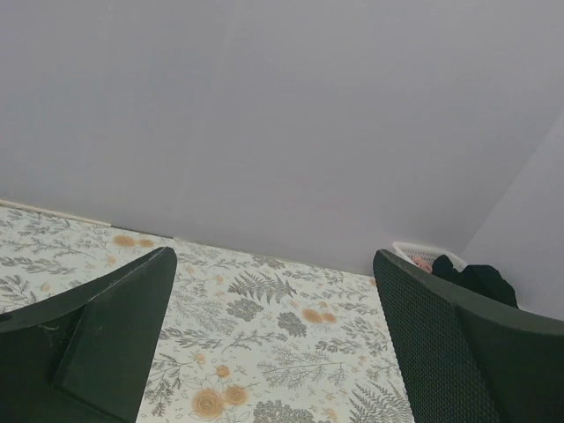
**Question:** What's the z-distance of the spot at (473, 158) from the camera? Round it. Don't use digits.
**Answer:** Eighty-six centimetres

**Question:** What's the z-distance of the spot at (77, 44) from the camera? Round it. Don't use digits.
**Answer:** Fifty-five centimetres

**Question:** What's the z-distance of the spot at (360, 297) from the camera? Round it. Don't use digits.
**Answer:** Eighty centimetres

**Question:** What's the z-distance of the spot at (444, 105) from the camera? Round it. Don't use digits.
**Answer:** Seventy-seven centimetres

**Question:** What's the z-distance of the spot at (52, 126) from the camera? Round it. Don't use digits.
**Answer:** Sixty centimetres

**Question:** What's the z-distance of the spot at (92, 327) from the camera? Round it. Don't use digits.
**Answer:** Nine centimetres

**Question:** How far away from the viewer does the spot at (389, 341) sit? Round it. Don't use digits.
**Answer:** Sixty-nine centimetres

